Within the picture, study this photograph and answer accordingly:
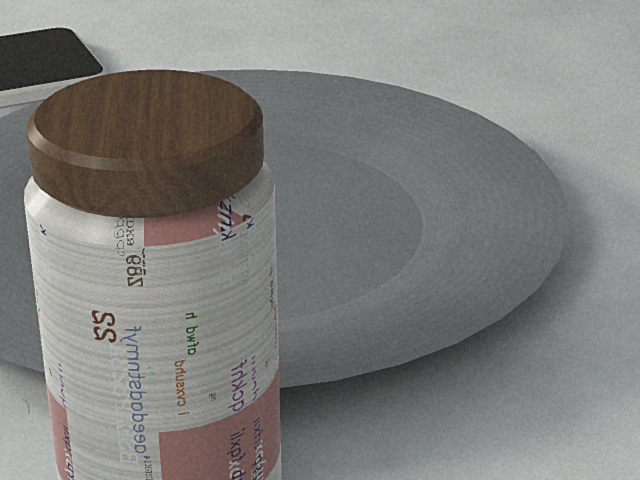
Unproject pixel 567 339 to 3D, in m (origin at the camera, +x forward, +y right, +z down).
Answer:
(0.468, 0.082, 0.033)

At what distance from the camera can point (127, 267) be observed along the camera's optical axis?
0.324 meters

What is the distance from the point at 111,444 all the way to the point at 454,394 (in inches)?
5.12

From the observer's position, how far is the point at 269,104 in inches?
24.05

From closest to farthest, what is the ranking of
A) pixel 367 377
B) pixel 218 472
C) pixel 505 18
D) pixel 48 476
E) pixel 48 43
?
pixel 218 472 → pixel 48 476 → pixel 367 377 → pixel 48 43 → pixel 505 18

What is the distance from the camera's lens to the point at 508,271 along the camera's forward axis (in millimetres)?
481

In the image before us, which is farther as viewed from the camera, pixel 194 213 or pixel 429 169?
pixel 429 169

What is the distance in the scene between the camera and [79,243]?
32.5cm

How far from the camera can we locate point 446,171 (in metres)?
0.556

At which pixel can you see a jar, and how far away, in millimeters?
(156, 278), 326 millimeters

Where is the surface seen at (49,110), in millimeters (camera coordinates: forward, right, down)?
(339, -65, -31)

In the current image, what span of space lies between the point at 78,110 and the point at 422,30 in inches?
15.81

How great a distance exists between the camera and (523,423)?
428mm

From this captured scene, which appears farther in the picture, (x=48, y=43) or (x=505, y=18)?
(x=505, y=18)

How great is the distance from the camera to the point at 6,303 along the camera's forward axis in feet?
1.536

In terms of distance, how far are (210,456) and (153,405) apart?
2.3 centimetres

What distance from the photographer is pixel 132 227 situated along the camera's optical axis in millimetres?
323

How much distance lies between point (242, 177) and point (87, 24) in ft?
1.383
